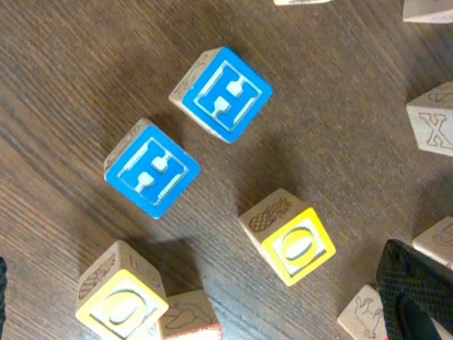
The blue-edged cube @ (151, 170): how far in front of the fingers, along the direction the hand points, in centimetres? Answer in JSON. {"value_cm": 5.8}
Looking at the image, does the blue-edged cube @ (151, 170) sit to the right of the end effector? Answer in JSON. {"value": false}
